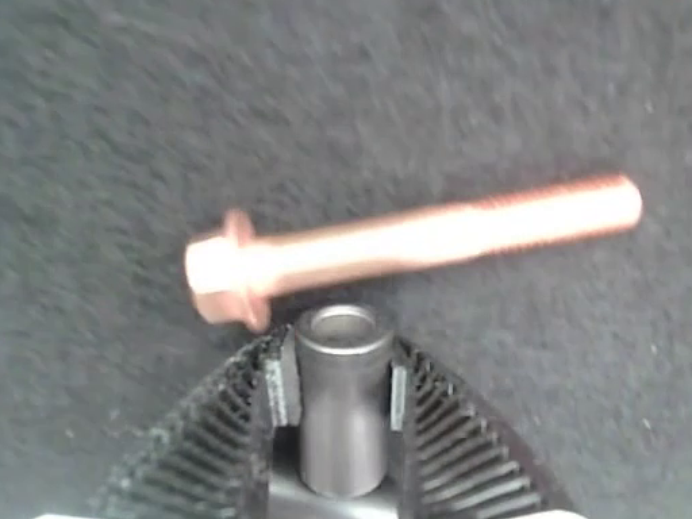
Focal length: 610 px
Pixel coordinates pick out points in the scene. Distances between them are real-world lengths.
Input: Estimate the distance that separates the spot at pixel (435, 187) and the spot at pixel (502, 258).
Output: 2.0 centimetres.
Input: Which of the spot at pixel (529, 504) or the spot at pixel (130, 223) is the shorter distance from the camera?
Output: The spot at pixel (529, 504).
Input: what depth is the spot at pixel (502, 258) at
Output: 11.7 centimetres.
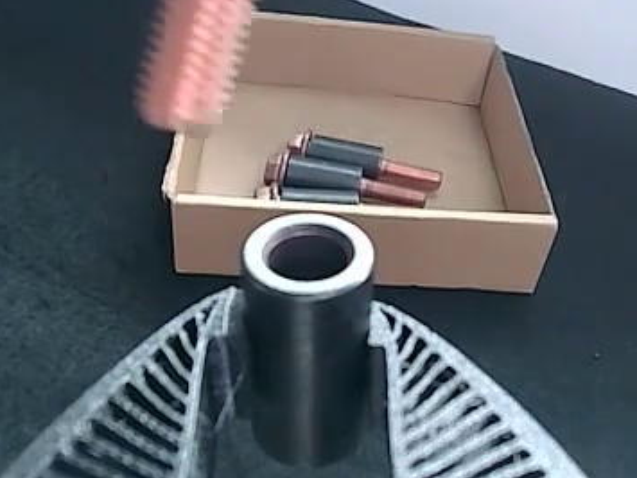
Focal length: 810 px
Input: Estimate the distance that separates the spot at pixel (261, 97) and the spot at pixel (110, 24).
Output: 11.8 centimetres.
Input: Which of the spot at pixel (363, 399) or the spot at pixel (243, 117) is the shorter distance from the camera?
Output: The spot at pixel (363, 399).
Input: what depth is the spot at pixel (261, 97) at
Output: 43.2 centimetres.
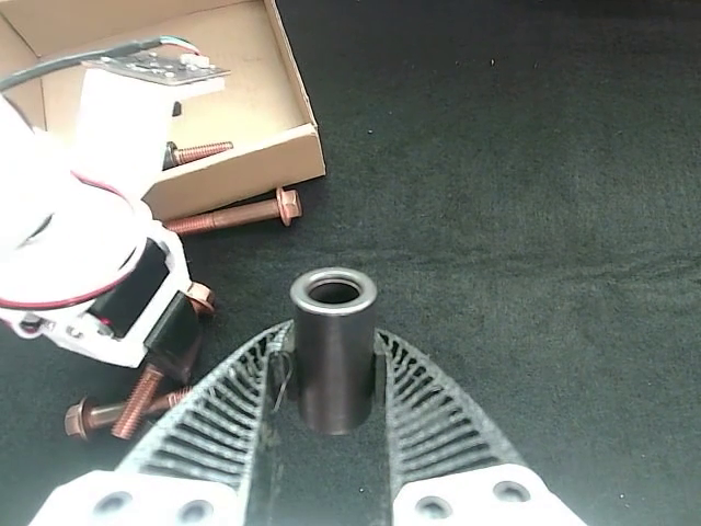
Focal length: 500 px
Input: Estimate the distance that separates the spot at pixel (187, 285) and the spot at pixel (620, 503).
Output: 20.6 centimetres.
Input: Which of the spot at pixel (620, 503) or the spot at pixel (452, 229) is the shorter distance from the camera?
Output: The spot at pixel (620, 503).
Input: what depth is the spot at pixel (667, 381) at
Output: 23.0 centimetres.
